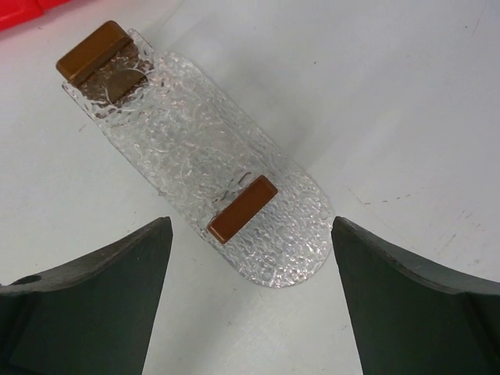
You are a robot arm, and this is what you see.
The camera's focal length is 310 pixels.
the red divided bin at (26, 13) left-right relation to gripper ... Left
camera-to-red divided bin at (26, 13) distance ... 29 cm
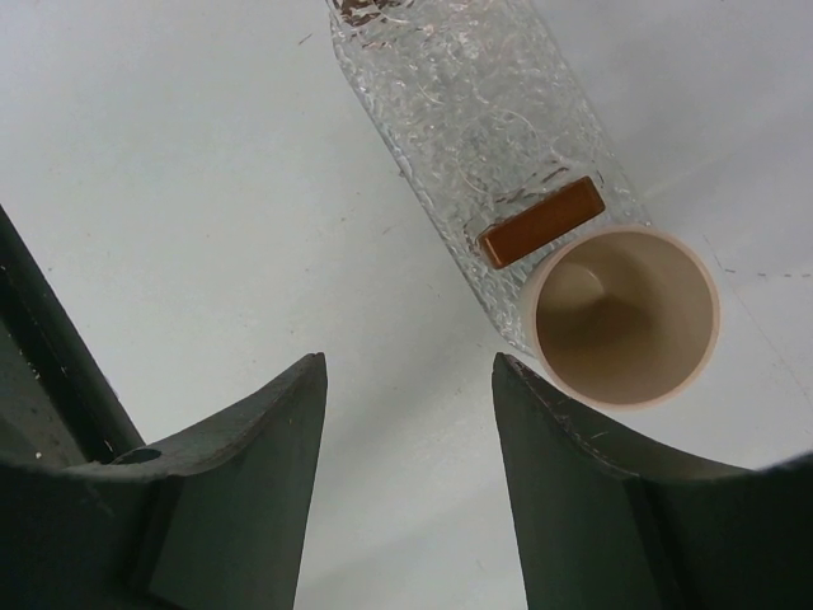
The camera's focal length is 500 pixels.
the tan paper cup at (619, 308) left-right relation to gripper ... Right
camera-to-tan paper cup at (619, 308) distance ... 29 cm
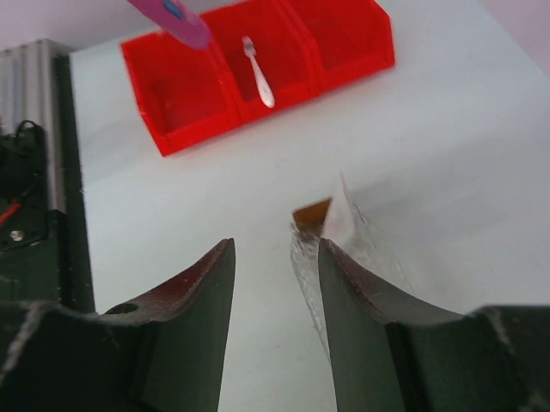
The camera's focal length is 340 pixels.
the toothbrush at (266, 94) left-right relation to gripper ... Left
camera-to-toothbrush at (266, 94) distance ... 45 cm
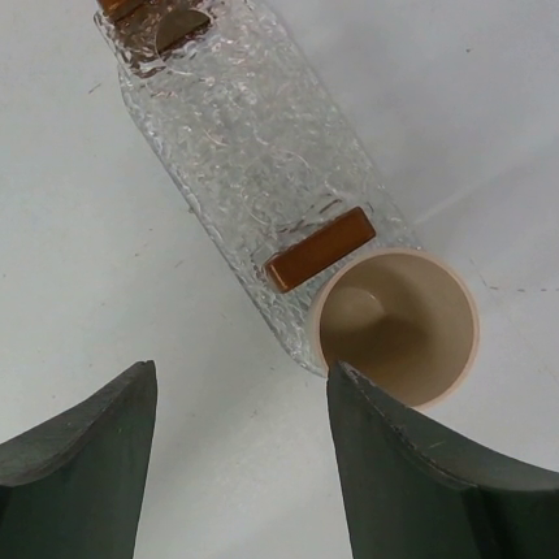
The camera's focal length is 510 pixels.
the tan paper cup at (397, 315) left-right relation to gripper ... Right
camera-to-tan paper cup at (397, 315) distance ... 32 cm
